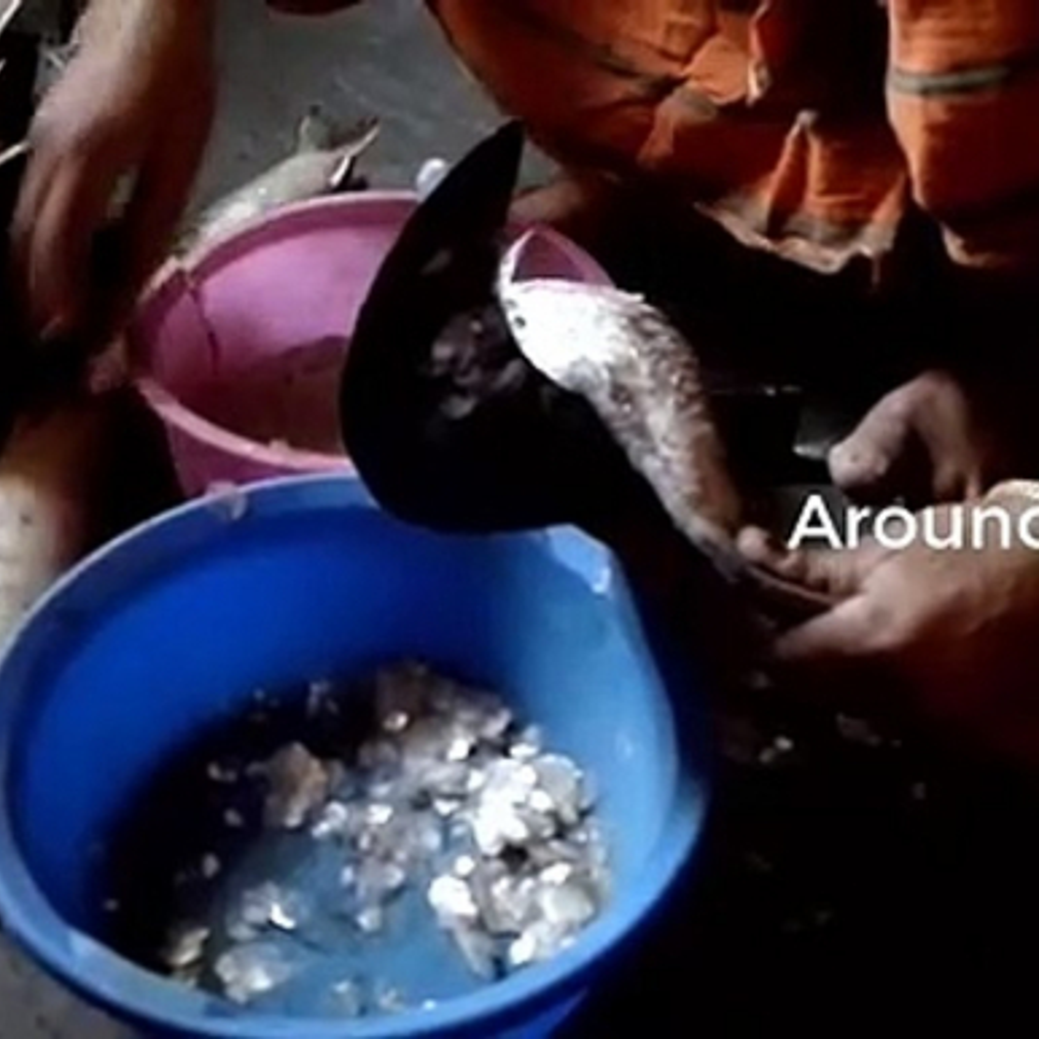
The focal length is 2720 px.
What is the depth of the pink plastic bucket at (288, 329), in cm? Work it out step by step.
Edge pixels: (173, 471), (577, 245)
True span ≈ 25.4 cm
Apparent span = √((577 − 173)² + (471 − 245)²) = 463 px
Depth = focal length × true span ÷ apparent span = 2720 × 25.4 ÷ 463 = 149.2 cm
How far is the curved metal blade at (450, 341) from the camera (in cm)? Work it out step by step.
Edge pixels: (480, 141), (596, 519)
True span ≈ 17.0 cm
Apparent span = √((596 − 480)² + (519 − 141)²) = 395 px
Depth = focal length × true span ÷ apparent span = 2720 × 17.0 ÷ 395 = 117.1 cm
